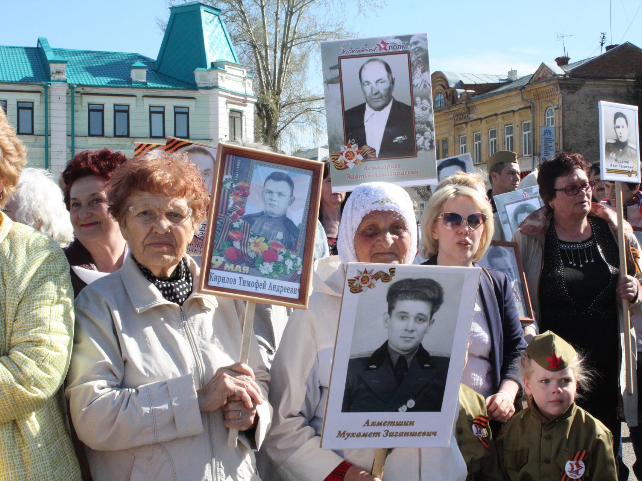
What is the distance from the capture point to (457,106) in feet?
150

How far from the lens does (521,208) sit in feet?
18.7

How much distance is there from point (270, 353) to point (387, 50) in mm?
2419

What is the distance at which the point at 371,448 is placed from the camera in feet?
8.30

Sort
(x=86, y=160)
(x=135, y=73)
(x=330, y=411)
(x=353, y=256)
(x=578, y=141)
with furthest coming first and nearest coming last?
(x=578, y=141)
(x=135, y=73)
(x=86, y=160)
(x=353, y=256)
(x=330, y=411)

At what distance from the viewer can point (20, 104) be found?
30944 millimetres

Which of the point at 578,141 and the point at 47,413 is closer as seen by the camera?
the point at 47,413

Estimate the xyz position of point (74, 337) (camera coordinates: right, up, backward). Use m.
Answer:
(-0.84, -0.33, -2.41)

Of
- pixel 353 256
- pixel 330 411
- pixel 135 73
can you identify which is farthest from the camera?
pixel 135 73

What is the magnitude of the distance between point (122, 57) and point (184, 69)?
11.8ft

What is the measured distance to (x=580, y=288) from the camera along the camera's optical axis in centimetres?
434

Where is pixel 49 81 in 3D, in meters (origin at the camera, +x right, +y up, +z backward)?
(-11.88, 6.96, -30.98)

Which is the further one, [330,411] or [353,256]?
[353,256]

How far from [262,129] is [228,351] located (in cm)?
2759

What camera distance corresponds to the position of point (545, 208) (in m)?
4.67

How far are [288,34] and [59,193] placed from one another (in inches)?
984

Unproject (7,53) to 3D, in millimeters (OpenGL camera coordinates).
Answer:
(-14536, 8683, -32818)

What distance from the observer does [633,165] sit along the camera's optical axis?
484cm

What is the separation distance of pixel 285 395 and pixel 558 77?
39.0 m

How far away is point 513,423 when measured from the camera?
10.4 ft

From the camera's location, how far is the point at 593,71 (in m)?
39.6

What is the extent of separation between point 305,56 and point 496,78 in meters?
24.9
